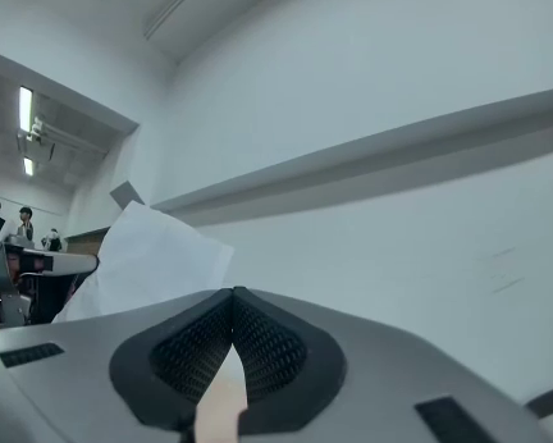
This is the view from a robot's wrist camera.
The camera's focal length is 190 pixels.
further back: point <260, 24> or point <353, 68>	point <260, 24>
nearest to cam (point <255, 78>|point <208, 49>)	point <255, 78>
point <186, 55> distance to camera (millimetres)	1394
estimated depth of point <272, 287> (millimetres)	804
